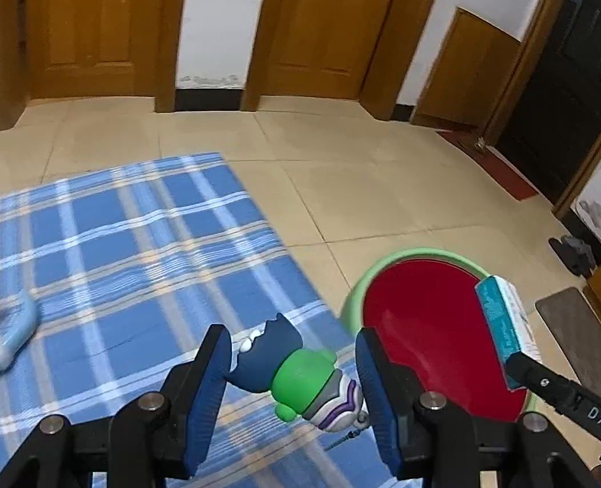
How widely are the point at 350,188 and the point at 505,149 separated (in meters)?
1.784

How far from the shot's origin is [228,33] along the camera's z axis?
1.416 m

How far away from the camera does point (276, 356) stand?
10.6 centimetres

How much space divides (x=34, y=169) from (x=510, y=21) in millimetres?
2908

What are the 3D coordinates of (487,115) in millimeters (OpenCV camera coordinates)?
(1467, -1006, 2342)

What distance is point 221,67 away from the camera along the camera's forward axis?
153.6 cm

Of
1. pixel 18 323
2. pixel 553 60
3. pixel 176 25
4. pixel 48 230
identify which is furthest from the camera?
pixel 553 60

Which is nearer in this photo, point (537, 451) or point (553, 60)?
point (537, 451)

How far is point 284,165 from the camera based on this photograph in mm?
1462

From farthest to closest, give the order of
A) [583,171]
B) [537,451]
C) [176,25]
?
[583,171] → [176,25] → [537,451]

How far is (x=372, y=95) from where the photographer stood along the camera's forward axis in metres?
2.126

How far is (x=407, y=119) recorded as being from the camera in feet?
7.267

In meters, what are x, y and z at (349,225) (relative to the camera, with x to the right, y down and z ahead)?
(0.182, -0.070, 1.290)

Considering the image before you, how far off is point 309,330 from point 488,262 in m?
1.329

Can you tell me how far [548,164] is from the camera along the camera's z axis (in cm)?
204.2

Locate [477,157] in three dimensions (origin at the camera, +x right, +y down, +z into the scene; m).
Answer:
(1.232, -0.605, 2.178)

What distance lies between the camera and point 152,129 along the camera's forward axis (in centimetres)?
145.1

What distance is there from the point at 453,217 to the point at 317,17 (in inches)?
52.42

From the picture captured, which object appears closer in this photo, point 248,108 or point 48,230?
point 48,230

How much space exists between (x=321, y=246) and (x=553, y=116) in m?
2.125

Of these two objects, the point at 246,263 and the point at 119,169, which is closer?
the point at 246,263

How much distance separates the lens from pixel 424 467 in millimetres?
61

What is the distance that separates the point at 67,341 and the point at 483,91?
2.749 m
